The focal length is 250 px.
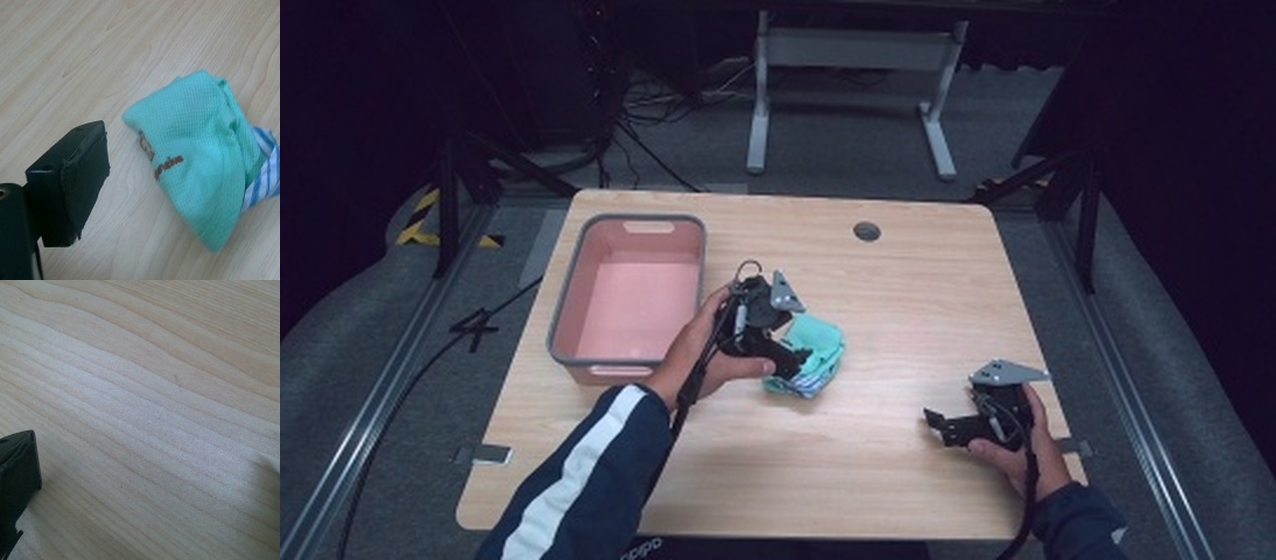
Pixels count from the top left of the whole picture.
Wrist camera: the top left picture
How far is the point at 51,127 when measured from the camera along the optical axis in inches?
10.80

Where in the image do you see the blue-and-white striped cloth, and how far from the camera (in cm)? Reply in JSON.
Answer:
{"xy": [269, 169], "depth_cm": 15.4}

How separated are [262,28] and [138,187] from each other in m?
0.207

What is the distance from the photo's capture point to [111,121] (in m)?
0.256

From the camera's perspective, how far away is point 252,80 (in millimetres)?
230

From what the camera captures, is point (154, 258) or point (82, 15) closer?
point (154, 258)

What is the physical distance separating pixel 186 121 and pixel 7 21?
297 mm

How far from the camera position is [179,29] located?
0.911ft

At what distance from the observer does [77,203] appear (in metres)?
0.081

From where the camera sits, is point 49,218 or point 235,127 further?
point 235,127

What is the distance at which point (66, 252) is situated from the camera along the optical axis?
0.723 ft

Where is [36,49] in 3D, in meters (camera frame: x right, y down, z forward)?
(-0.121, -0.108, 0.324)

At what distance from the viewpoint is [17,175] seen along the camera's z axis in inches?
10.37

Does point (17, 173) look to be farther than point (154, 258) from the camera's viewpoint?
Yes

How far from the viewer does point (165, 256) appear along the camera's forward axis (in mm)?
196

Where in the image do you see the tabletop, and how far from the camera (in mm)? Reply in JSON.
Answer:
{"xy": [50, 70], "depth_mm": 305}

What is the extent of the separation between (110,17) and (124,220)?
0.238 meters

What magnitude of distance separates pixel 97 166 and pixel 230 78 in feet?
0.622

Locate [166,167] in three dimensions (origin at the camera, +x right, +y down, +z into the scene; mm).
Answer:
(19, 19, 176)
